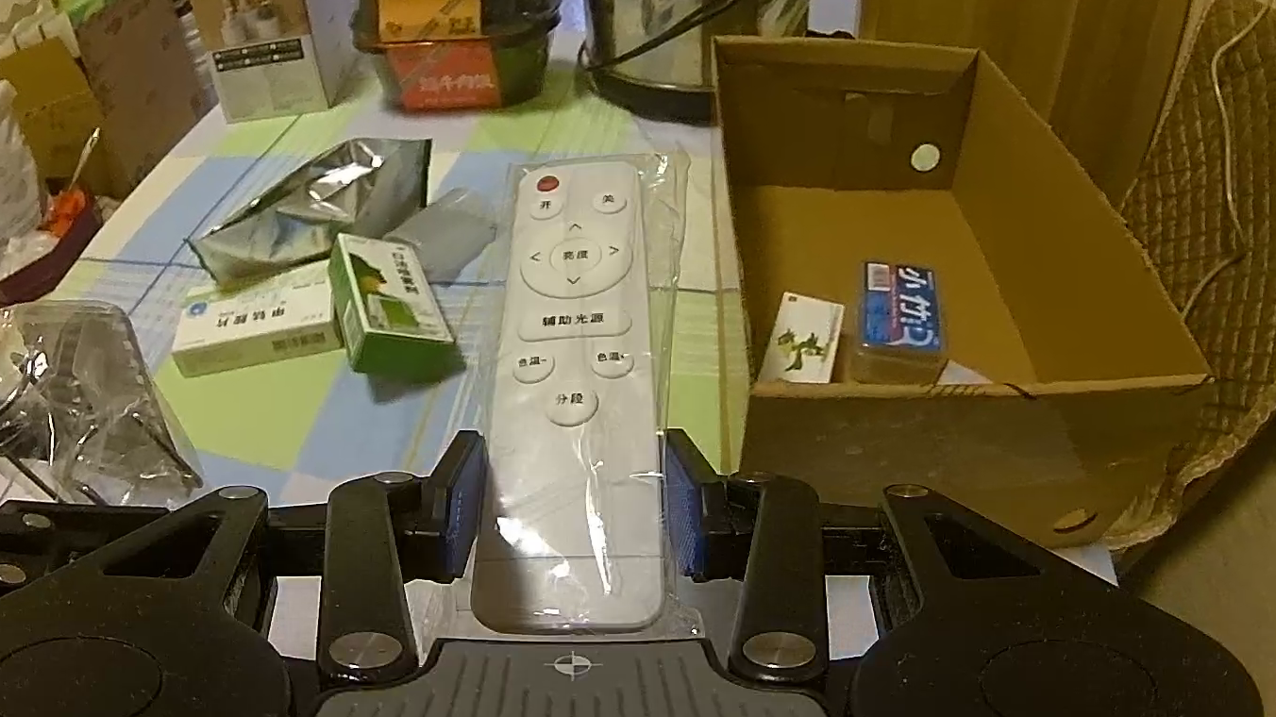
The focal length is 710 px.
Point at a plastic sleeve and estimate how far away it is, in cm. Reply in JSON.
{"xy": [574, 361], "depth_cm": 15.0}
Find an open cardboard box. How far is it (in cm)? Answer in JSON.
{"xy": [1074, 229], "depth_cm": 32.8}
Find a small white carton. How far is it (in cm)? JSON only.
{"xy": [805, 352], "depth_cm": 37.6}
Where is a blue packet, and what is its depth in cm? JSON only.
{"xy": [904, 324], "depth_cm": 37.7}
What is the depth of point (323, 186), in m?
0.478
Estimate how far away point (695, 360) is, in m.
0.420
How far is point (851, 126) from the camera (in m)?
0.500
